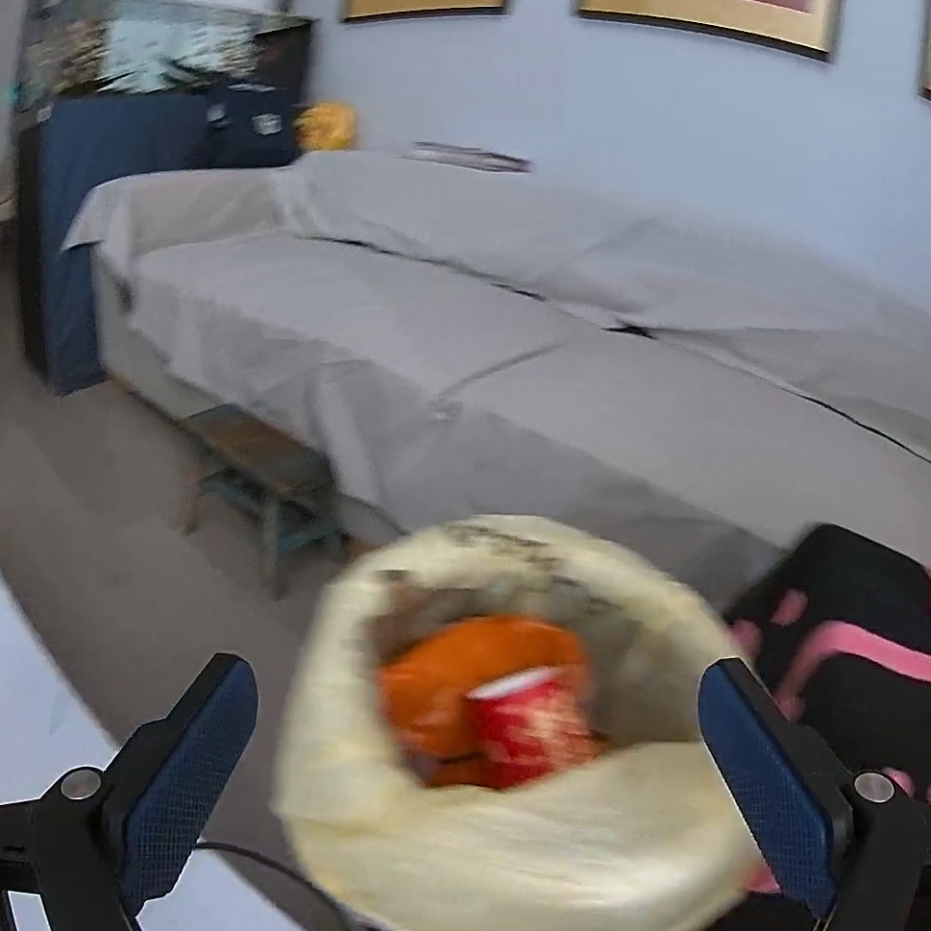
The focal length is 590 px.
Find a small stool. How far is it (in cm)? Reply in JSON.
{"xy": [263, 479], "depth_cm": 90.0}
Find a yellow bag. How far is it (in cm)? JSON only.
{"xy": [503, 816], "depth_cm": 18.9}
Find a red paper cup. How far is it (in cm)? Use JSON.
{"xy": [523, 724], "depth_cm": 28.5}
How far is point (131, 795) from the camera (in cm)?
6.3
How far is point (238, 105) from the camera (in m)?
1.409
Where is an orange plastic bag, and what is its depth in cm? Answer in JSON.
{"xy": [465, 681], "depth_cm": 30.5}
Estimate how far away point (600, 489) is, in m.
0.714
